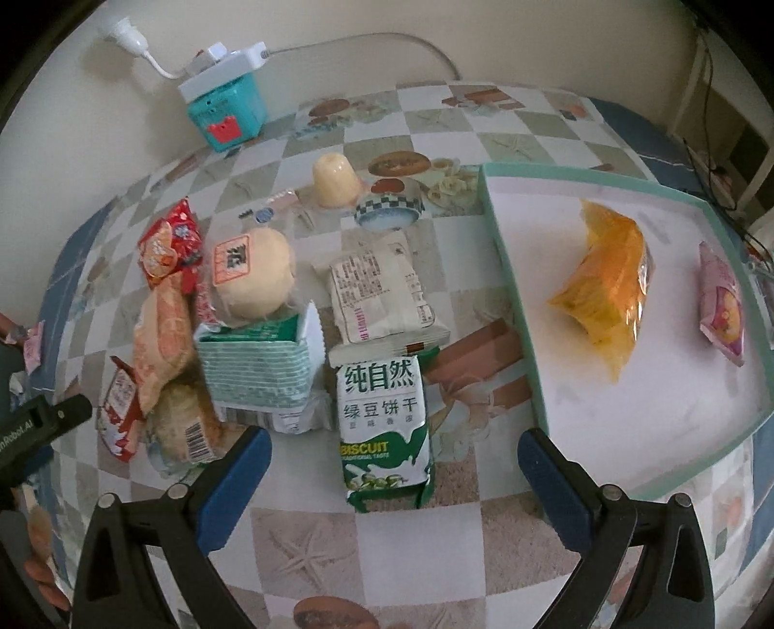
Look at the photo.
> What distance separates the green biscuit pack from the camera? Roughly is fine. Answer in a sentence.
The camera is 5 inches from the green biscuit pack.
> What's the z-distance of the tabletop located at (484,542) from the camera? Roughly is fine. Tell me briefly.
About 5 inches.
> The green biscuit pack located at (385,431) is how far from the tabletop? Roughly is fine. Tell me briefly.
3 inches or so.
